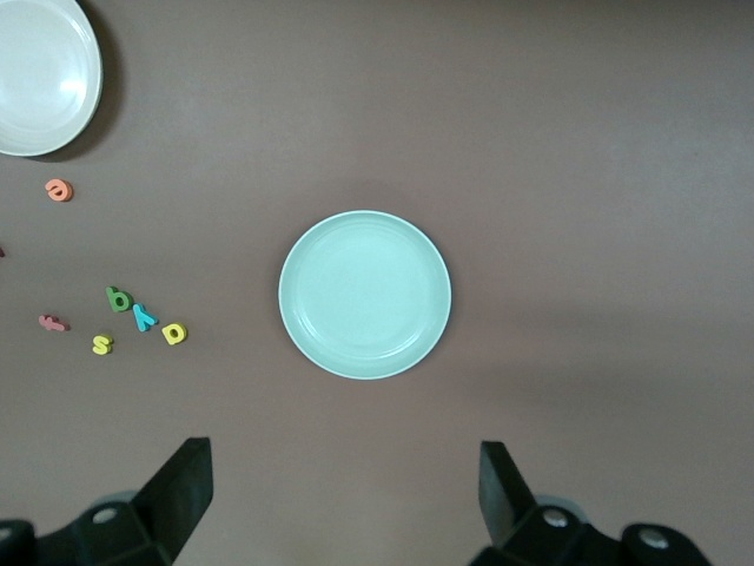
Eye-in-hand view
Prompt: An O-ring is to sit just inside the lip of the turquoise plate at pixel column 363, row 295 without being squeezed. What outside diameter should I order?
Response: about 18.9 cm

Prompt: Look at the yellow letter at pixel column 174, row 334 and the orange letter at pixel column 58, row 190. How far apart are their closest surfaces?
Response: about 18.9 cm

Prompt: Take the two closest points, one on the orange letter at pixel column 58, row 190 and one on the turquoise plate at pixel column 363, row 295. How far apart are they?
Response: about 27.1 cm

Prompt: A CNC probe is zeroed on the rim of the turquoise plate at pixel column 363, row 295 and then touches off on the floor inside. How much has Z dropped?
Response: about 1.9 cm

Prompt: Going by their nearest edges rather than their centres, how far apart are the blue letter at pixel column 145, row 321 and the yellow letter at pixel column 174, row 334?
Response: about 1.2 cm

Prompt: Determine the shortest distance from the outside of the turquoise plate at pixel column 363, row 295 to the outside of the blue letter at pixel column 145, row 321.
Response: about 16.3 cm

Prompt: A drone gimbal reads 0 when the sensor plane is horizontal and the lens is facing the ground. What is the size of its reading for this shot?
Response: about 11°

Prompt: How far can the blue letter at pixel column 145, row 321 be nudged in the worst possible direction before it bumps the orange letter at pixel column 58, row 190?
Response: about 14.6 cm

